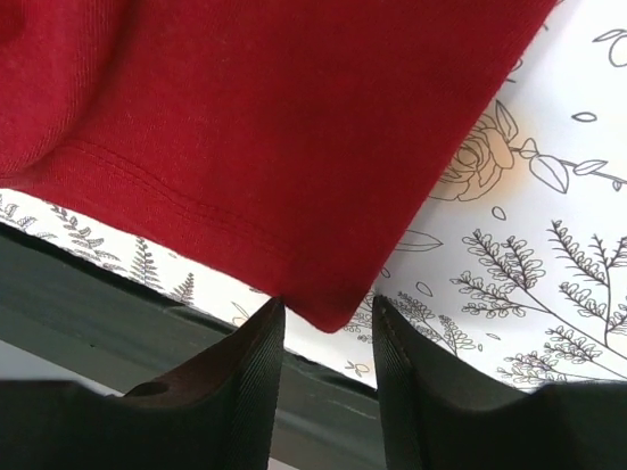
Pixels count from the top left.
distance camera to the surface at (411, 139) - 0.102 metres
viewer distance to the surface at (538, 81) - 0.088 metres
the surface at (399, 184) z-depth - 0.111 metres
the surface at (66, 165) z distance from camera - 0.137 metres
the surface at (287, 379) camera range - 0.210 metres
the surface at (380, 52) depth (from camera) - 0.092 metres
